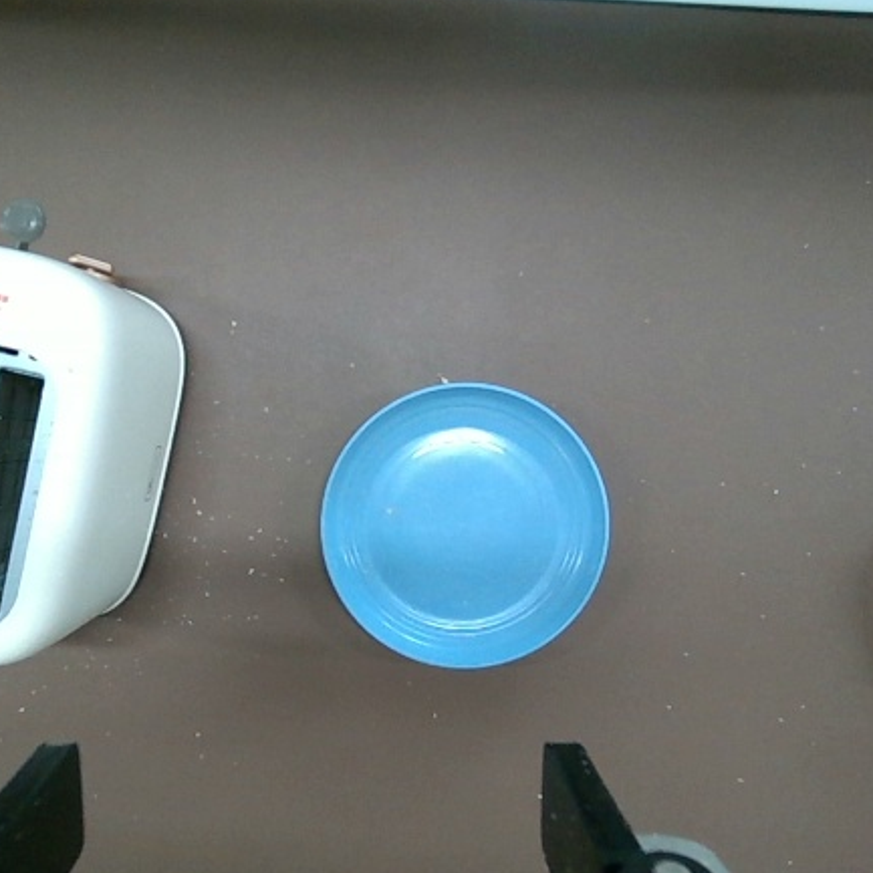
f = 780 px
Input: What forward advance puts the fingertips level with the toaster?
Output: The toaster is 27 cm ahead.
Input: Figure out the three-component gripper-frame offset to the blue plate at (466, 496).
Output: Looks like 8 cm to the right, 0 cm up and 39 cm forward.
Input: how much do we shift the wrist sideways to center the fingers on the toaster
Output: 19 cm to the left or so.
